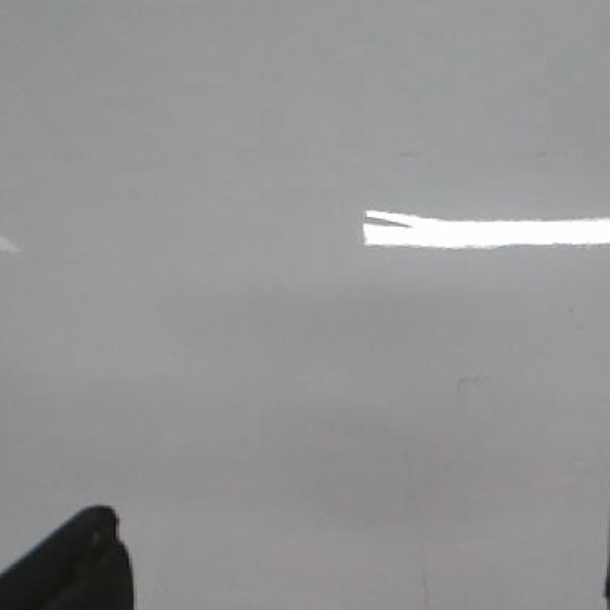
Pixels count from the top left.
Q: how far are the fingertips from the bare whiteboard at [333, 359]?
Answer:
approximately 24.2 centimetres
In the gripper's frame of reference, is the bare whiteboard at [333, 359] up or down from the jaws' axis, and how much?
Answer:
down: 6.3 centimetres
